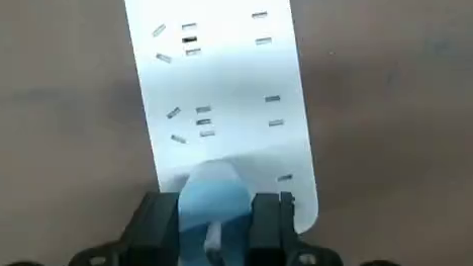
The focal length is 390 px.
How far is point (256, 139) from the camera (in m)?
0.198
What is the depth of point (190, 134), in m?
0.199
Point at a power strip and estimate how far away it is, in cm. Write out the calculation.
Pixel: (209, 26)
Opposite edges: (134, 48), (294, 24)
Span in the image = √((294 - 134)² + (48 - 24)²) = 162 px
True span ≈ 8.0 cm
Distance from the camera = focal length × true span / span in the image = 390 × 8.0 / 162 = 19.3 cm
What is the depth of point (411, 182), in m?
0.227
